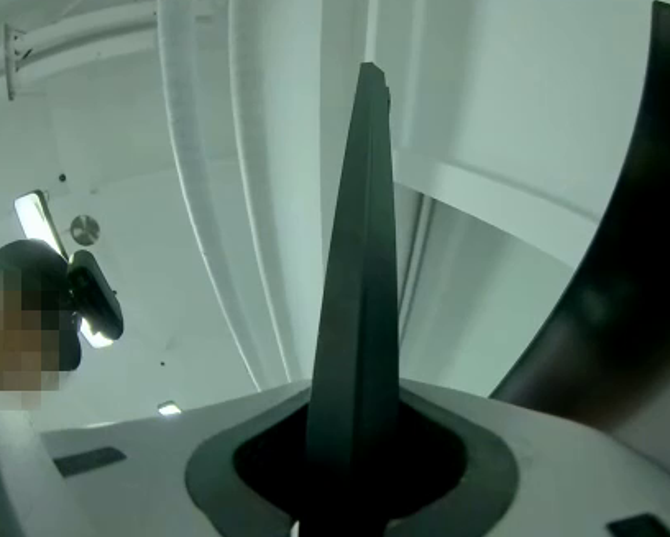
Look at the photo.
The surface at (x=565, y=105) appears at a camera distance of 27.8cm.
The camera sees the surface at (x=498, y=199) at a depth of 45.9cm.
The surface at (x=514, y=165) lies at roughly 40.7cm from the camera.
